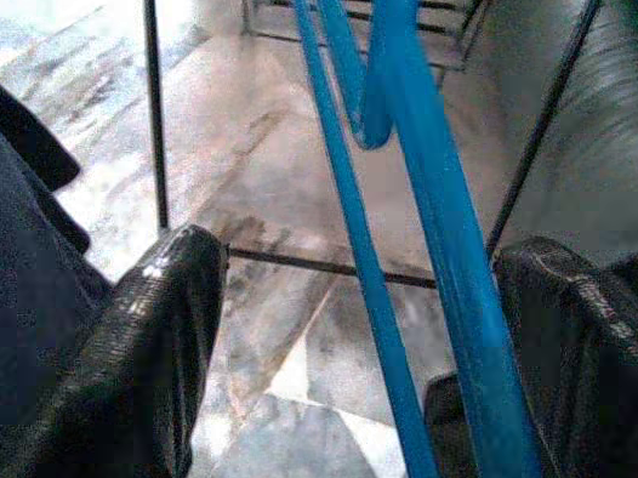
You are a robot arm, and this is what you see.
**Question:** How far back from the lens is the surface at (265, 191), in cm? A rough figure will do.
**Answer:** The camera is 96 cm from the surface at (265, 191).

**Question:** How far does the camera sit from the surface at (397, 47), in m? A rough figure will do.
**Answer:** That's 0.12 m.

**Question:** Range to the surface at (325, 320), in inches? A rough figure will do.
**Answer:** Looks like 33 in.

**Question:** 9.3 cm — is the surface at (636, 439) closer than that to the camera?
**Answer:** yes

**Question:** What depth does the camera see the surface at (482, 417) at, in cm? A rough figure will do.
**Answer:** 9 cm, roughly.

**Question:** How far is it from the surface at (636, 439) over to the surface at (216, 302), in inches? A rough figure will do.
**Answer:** Close to 3 in.

